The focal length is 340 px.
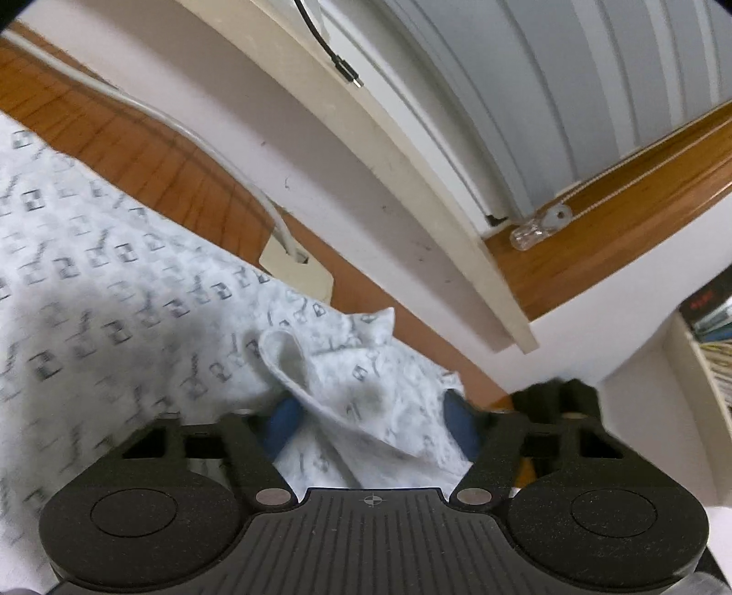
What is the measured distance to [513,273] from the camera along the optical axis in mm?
419

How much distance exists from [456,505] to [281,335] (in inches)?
5.35

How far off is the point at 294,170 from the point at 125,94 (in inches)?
5.79

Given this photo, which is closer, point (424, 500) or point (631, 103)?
point (424, 500)

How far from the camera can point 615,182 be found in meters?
0.349

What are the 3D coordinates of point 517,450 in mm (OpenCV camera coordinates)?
(35, 34, 75)

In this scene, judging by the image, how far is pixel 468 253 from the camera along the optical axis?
29.0 centimetres

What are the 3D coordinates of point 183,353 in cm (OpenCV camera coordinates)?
(-8.3, 1.8, 13.1)

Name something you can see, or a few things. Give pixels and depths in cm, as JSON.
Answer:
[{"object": "glossy orange-brown wooden tabletop", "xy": [151, 155], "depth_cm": 16.4}, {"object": "white printed cloth garment", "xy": [113, 293], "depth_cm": 10.9}]

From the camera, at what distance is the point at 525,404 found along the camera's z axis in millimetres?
667

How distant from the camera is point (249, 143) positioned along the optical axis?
218mm

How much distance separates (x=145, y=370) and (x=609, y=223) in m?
0.470

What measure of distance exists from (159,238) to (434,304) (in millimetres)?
319

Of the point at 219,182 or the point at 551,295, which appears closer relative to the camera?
the point at 219,182

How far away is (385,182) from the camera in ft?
0.725

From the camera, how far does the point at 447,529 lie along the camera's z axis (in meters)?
0.053

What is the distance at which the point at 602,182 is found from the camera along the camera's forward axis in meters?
0.359

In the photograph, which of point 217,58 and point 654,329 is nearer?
point 217,58
